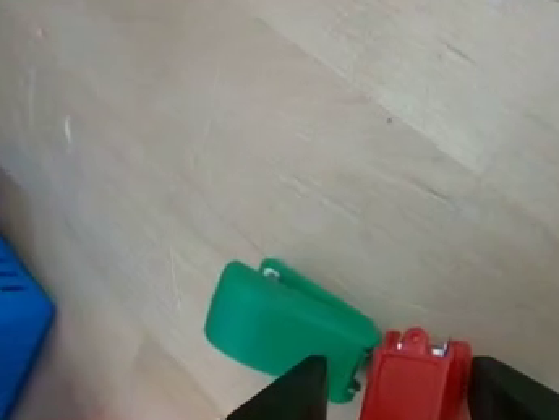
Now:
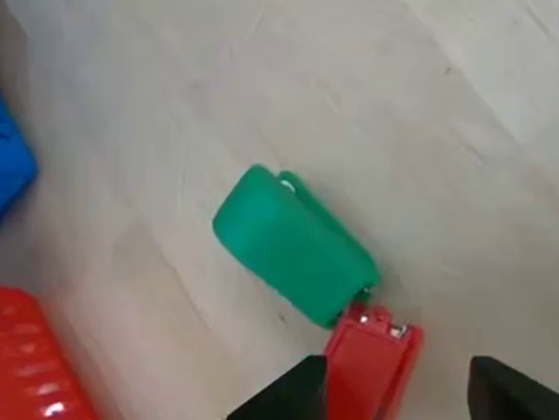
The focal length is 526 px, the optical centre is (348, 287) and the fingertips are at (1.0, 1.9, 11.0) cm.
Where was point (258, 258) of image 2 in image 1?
[256, 353]
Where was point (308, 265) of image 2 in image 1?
[300, 345]
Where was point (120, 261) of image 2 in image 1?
[141, 377]
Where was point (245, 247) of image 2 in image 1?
[241, 346]
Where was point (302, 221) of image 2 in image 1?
[290, 305]
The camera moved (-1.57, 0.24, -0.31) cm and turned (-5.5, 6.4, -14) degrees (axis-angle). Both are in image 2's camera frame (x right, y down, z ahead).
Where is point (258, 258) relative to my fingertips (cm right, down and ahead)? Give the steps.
In image 1: (256, 353)
Lens distortion: small
Without the rotation = (256, 353) rotated by (5.5, -6.4, 14) degrees = (188, 272)
Parallax in x = 188 - 258 = -70 px
Pixels from centre = 188 - 348 = -160 px
Depth = (focal length * move right - pixels from centre * move ahead) / parallax = (526 * (-1.57) - (-160) * (-0.31)) / (-70) = (-825.82 - 49.6) / (-70) = -875.42 / (-70) = 12.5 cm
Right of the camera = (x - centre x) * depth / focal length = (258 - 348) * 12.5 / 526 = -2.1 cm
Down from the camera = (y - centre y) * depth / focal length = (258 - 287) * 12.5 / 526 = -0.7 cm
From the fingertips = (right, down, depth) - fingertips = (-2.1, -0.7, 12.5) - (1.0, 1.9, 11.0) = (-3.1, -2.6, 1.5) cm
If I closed now, would that point be between the fingertips? no
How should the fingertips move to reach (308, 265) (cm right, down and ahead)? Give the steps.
In image 1: (300, 345)
Lens distortion: small
Without the rotation = (300, 345) rotated by (5.5, -6.4, 14) degrees = (234, 275)
Parallax in x = 234 - 308 = -74 px
Pixels from centre = 234 - 348 = -114 px
Depth = (focal length * move right - pixels from centre * move ahead) / parallax = (526 * (-1.57) - (-114) * (-0.31)) / (-74) = (-825.82 - 35.34) / (-74) = -861.16 / (-74) = 11.6 cm
Right of the camera = (x - centre x) * depth / focal length = (308 - 348) * 11.6 / 526 = -0.9 cm
Down from the camera = (y - centre y) * depth / focal length = (265 - 287) * 11.6 / 526 = -0.5 cm
From the fingertips = (right, down, depth) - fingertips = (-0.9, -0.5, 11.6) - (1.0, 1.9, 11.0) = (-1.9, -2.4, 0.6) cm
If I closed now, would that point be between the fingertips? no
